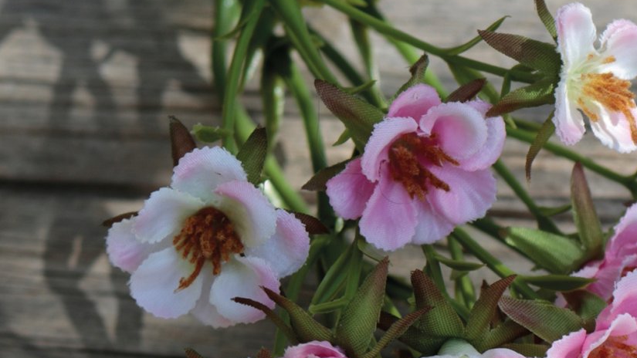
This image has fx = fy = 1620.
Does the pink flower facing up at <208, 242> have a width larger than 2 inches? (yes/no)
no
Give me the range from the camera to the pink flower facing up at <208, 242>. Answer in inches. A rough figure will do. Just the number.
11
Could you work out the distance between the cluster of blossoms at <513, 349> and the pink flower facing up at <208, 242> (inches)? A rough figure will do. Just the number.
2
